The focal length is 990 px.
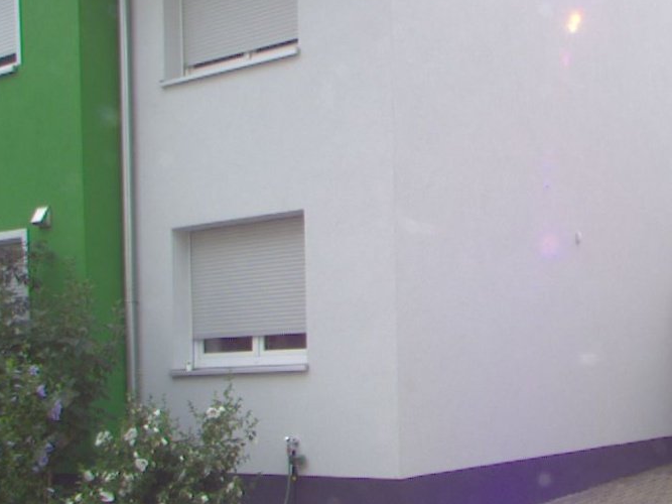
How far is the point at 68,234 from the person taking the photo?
10013 mm

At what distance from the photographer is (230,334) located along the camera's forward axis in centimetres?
958

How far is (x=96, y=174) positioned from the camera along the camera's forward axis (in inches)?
392

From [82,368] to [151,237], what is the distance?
211 centimetres

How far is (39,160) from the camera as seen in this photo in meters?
10.4

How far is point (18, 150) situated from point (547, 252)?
530 cm

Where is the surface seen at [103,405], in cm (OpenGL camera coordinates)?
(-214, -141, -966)

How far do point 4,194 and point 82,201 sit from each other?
1223 mm

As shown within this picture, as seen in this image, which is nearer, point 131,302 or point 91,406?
point 91,406

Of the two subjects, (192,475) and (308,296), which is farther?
(308,296)

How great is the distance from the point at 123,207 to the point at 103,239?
39cm

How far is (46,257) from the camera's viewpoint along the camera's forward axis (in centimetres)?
1013

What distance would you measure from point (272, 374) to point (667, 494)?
442 cm

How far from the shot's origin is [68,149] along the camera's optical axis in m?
10.1

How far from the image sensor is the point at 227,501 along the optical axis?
7532 millimetres

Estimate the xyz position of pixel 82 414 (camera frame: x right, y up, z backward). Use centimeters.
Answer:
(-196, -125, -814)

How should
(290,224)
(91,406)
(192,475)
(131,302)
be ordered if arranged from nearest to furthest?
1. (192,475)
2. (91,406)
3. (290,224)
4. (131,302)

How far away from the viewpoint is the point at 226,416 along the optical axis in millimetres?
7489

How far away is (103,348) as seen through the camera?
27.4 feet

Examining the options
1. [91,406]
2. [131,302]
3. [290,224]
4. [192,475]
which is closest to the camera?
[192,475]

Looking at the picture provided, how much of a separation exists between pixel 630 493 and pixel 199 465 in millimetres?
4990

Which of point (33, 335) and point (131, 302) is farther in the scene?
point (131, 302)

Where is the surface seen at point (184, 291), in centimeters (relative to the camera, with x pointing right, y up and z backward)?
(-141, -39, -992)
